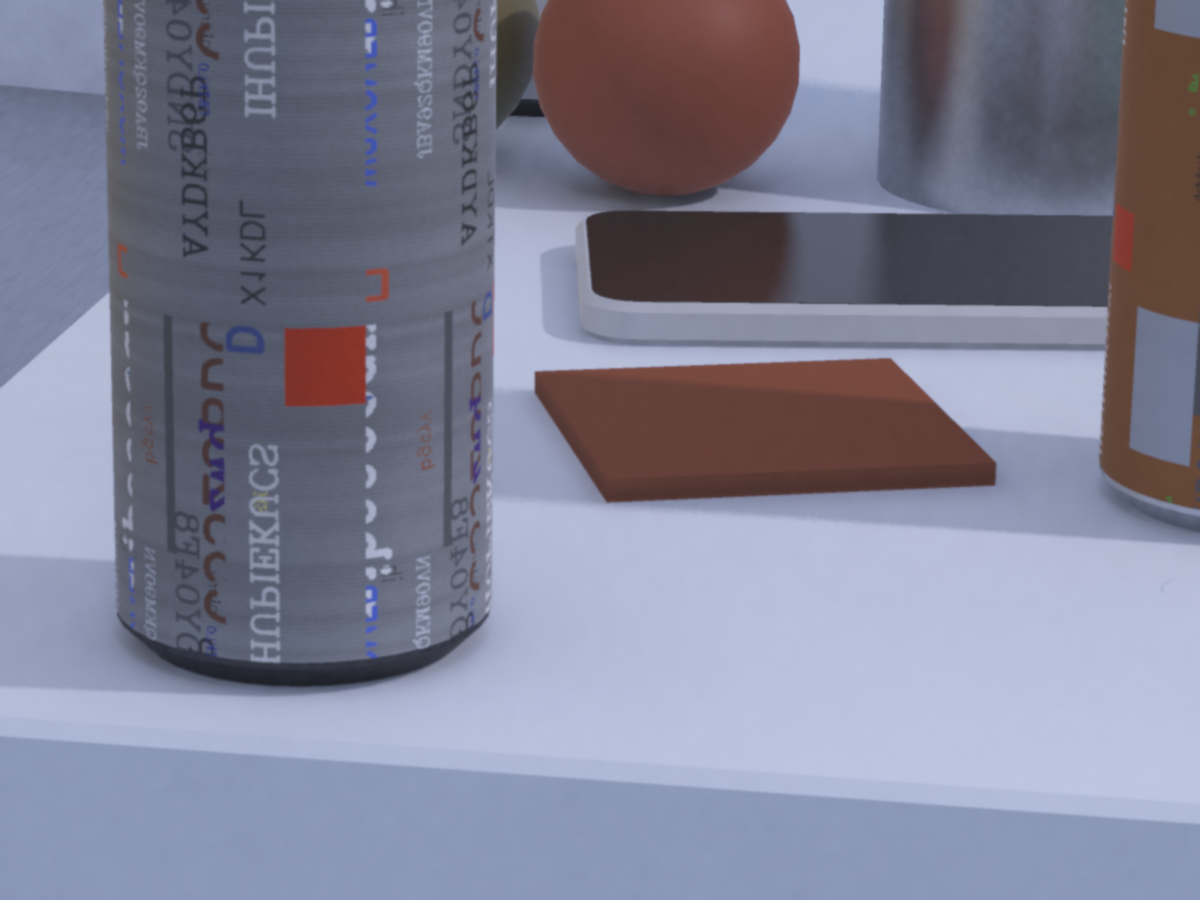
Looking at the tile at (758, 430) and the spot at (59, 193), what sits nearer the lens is the tile at (758, 430).
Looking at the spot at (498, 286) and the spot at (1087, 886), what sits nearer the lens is the spot at (1087, 886).
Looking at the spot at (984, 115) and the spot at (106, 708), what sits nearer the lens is the spot at (106, 708).
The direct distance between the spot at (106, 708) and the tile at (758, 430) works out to 154 mm.
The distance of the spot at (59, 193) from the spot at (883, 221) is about 3078 mm.
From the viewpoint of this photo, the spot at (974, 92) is 787 mm away.
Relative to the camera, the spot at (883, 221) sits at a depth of 753 mm.
